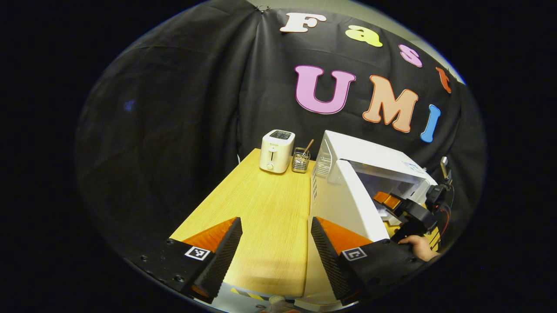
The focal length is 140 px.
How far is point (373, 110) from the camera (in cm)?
54.4
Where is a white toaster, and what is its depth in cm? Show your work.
Position in the image: (277, 144)
Edge pixels: (261, 148), (291, 154)
Apparent span = √((291 - 261)² + (154 - 148)²) = 31 px
True span ≈ 12.5 cm
Depth = focal length × true span / apparent span = 140 × 12.5 / 31 = 56.5 cm
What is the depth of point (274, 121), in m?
0.74
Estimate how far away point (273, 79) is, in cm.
64.1
